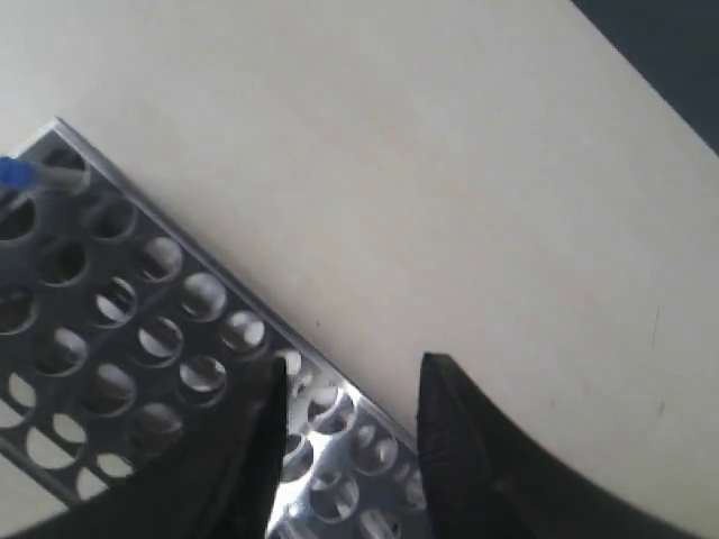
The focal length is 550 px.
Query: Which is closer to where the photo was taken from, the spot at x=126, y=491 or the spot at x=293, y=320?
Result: Comparing the spot at x=126, y=491 with the spot at x=293, y=320, the nearer to the camera is the spot at x=126, y=491.
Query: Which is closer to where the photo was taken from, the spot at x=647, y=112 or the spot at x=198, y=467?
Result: Comparing the spot at x=647, y=112 with the spot at x=198, y=467, the nearer to the camera is the spot at x=198, y=467.
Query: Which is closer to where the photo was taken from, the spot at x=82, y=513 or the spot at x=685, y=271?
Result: Comparing the spot at x=82, y=513 with the spot at x=685, y=271, the nearer to the camera is the spot at x=82, y=513.
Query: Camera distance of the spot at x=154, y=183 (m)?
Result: The estimated depth of the spot at x=154, y=183 from the camera is 0.319 metres.
